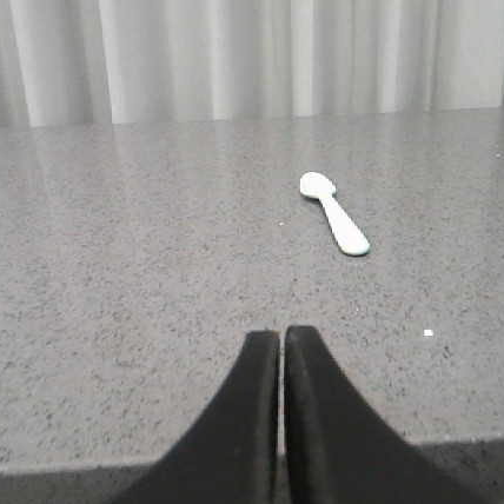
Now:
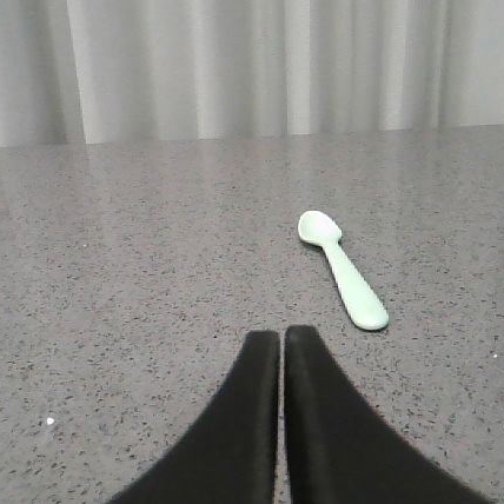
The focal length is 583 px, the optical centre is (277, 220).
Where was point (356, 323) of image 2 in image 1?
[343, 250]
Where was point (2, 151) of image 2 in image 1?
[39, 129]
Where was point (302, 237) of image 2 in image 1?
[303, 193]
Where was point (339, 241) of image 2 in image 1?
[334, 196]
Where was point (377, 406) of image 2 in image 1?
[355, 301]
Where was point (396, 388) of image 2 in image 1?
[371, 290]
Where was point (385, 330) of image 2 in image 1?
[366, 255]
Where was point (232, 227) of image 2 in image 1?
[244, 187]
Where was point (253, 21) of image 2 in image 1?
[262, 14]
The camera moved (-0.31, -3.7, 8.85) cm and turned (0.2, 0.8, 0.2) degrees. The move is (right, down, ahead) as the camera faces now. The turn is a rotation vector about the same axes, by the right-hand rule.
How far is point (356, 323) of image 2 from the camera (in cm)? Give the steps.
Same point in image 1: (343, 250)
Lens distortion: small
With the camera's turn undone = (343, 250) rotated by (-0.2, -0.8, -0.2) degrees = (335, 252)
Parallax in y = 252 - 323 = -71 px
Pixels from centre = 252 - 220 = 32 px
Depth = (focal length × move down - pixels from centre × move ahead) / parallax = (583 × (-3.7) - 32 × 8.85) / (-71) = (-2157.1 - 283.2) / (-71) = -2440.3 / (-71) = 34.4 cm
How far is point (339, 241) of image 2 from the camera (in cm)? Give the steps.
Same point in image 1: (334, 196)
Lens distortion: small
With the camera's turn undone = (334, 196) rotated by (-0.2, -0.8, -0.2) degrees = (326, 198)
Parallax in y = 198 - 241 = -43 px
Pixels from centre = 198 - 220 = -22 px
Depth = (focal length × move down - pixels from centre × move ahead) / parallax = (583 × (-3.7) - (-22) × 8.85) / (-43) = (-2157.1 - (-194.7)) / (-43) = -1962.4 / (-43) = 45.6 cm
